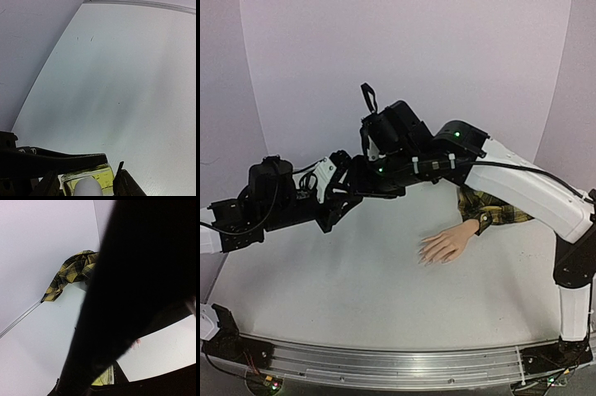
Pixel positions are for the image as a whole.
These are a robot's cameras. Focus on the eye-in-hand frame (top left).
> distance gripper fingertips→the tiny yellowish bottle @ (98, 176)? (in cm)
0.8 cm.
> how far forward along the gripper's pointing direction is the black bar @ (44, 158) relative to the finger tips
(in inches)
0.3 in.
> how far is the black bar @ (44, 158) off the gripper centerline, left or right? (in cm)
3.1 cm left.
